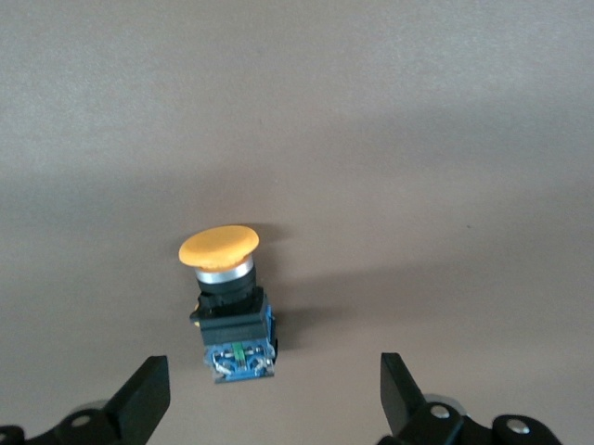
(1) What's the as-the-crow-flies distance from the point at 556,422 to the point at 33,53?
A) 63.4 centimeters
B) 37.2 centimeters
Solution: B
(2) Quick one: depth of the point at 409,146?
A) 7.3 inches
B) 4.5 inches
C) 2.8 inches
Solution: A
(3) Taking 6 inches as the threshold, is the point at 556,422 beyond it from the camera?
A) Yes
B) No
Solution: A
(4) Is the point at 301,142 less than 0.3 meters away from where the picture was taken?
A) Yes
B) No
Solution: A
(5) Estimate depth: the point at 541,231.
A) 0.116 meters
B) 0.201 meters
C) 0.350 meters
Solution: B
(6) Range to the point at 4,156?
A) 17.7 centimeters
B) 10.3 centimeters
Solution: A
